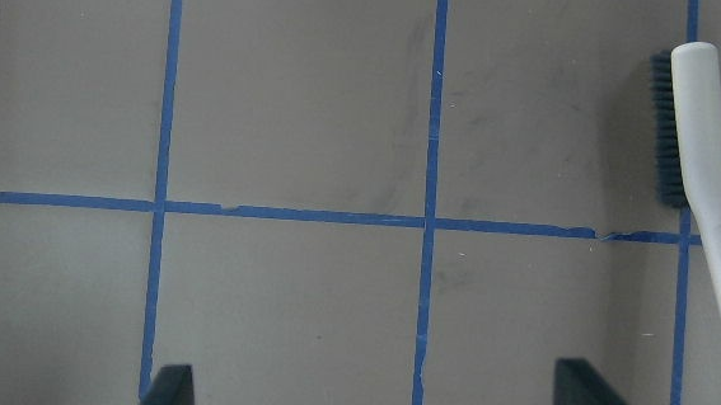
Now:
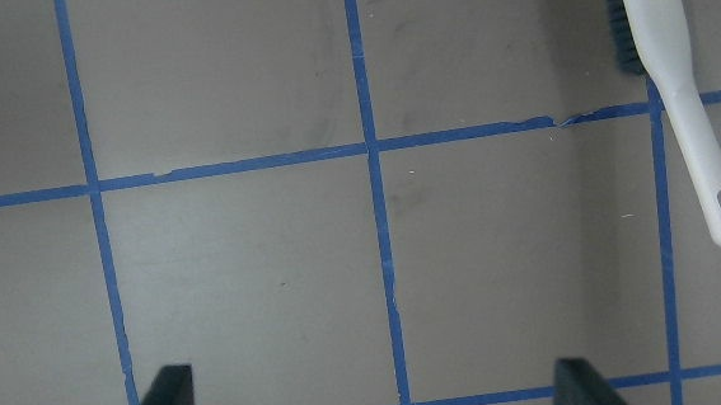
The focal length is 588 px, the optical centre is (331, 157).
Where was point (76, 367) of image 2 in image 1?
[92, 382]
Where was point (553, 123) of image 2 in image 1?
[595, 236]
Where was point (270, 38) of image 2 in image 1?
[358, 105]
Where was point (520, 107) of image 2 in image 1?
[568, 215]
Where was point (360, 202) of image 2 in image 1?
[408, 272]
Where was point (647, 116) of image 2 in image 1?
[677, 247]
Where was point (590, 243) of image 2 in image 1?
[610, 354]
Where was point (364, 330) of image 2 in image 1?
[386, 399]
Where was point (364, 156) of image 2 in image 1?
[420, 230]
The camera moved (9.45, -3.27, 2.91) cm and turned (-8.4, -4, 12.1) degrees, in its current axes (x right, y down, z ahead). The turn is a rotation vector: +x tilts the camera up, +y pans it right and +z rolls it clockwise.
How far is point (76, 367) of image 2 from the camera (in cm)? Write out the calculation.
Match in image 1: (92, 382)
Lens distortion: small
With the camera's turn undone = (92, 382) rotated by (8.4, 4, -12.1) degrees = (188, 322)
Shift in x = 188 - 76 = 112 px
Pixels from centre = 188 - 331 = -143 px
Depth = (focal length * move right - pixels from centre * move ahead) / shift = (588 * 9.45 - (-143) * 2.91) / 112 = (5556.6 - (-416.13)) / 112 = 5972.73 / 112 = 53.3 cm
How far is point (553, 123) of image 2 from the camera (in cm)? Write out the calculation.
Match in image 1: (595, 236)
Lens distortion: small
With the camera's turn undone = (595, 236) rotated by (8.4, 4, -12.1) degrees = (647, 88)
Shift in x = 647 - 553 = 94 px
Pixels from centre = 647 - 331 = 316 px
Depth = (focal length * move right - pixels from centre * move ahead) / shift = (588 * 9.45 - 316 * 2.91) / 94 = (5556.6 - 919.56) / 94 = 4637.04 / 94 = 49.3 cm
